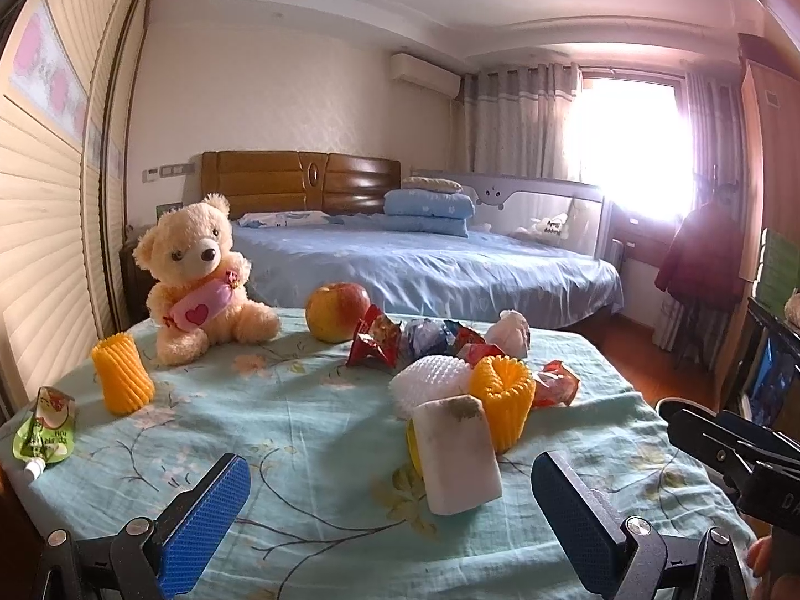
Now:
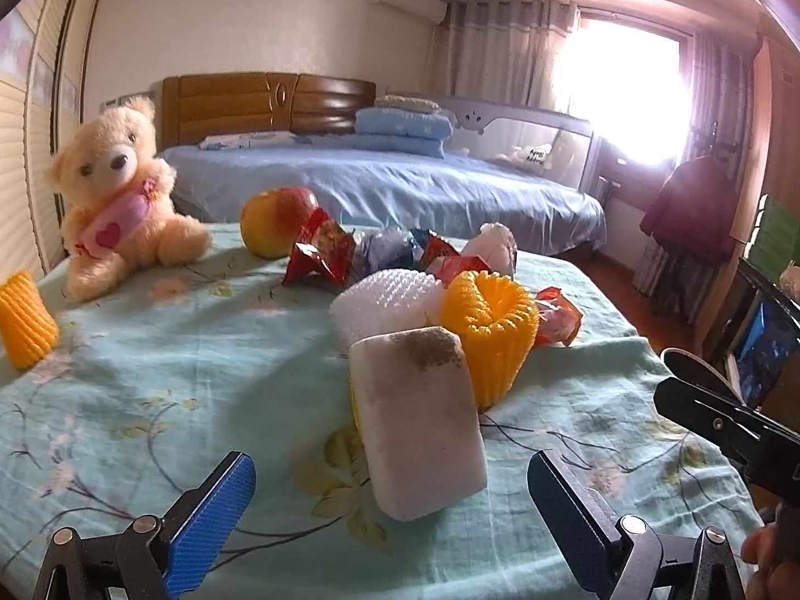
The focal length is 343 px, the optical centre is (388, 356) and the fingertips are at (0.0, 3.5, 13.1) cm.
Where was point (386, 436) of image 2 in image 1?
[437, 463]
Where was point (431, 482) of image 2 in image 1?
[466, 492]
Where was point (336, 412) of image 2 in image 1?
[398, 456]
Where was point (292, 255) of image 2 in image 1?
[354, 343]
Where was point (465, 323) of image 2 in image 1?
[485, 392]
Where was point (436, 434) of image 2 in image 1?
[468, 462]
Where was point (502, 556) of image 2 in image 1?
[514, 543]
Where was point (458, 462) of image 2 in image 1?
[483, 479]
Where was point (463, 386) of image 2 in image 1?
[484, 431]
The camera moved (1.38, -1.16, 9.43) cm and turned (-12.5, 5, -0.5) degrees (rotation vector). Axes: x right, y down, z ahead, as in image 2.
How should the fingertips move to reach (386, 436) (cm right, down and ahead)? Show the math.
Match in image 1: (437, 463)
Lens distortion: small
Corrected for the turn = (437, 463) rotated by (12.5, -5, 0.5) degrees = (405, 385)
Parallax in y = 385 - 436 = -51 px
Pixels from centre = 385 - 356 = 29 px
Depth = (focal length · move down - pixels from centre · move ahead) / parallax = (343 · (-1.16) - 29 · 9.43) / (-51) = (-397.88 - 273.47) / (-51) = -671.35 / (-51) = 13.2 cm
Right of the camera = (x - centre x) · depth / focal length = (386 - 388) · 13.2 / 343 = -0.1 cm
Down from the camera = (y - centre y) · depth / focal length = (436 - 356) · 13.2 / 343 = 3.1 cm
Offset = (right, down, depth) - fingertips = (-0.1, 3.1, 13.2) - (0.0, 3.5, 13.1) = (-0.1, -0.4, 0.1) cm
Would closing now pinch that exact spot? yes
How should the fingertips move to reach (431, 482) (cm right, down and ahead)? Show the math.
Match in image 1: (466, 492)
Lens distortion: too large to triangulate
Depth by eye ≈ 13.6 cm
Right of the camera ≈ 1.8 cm
Down from the camera ≈ 5.3 cm
Offset = (right, down, depth) - fingertips = (1.8, 5.3, 13.6) - (0.0, 3.5, 13.1) = (1.8, 1.8, 0.5) cm
Would closing now pinch that exact spot? no
